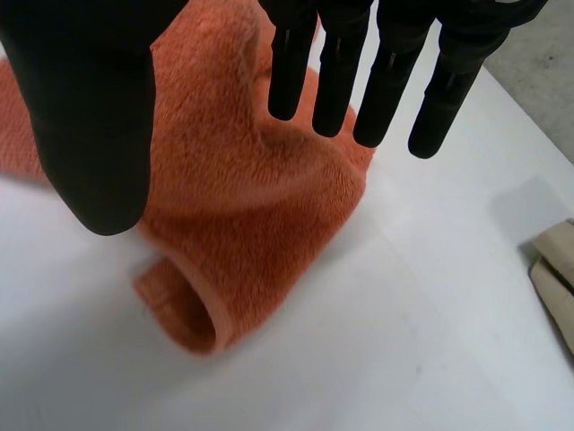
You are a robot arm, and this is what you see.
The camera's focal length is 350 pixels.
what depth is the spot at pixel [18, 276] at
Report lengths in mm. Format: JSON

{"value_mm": 147}

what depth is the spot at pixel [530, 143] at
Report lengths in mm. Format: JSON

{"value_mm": 549}

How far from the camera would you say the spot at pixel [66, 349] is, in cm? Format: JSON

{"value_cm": 14.2}

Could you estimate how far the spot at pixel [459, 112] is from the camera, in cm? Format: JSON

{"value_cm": 46.7}

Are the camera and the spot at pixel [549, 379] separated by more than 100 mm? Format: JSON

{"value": true}

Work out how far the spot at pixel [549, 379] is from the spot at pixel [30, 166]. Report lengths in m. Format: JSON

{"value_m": 0.380}

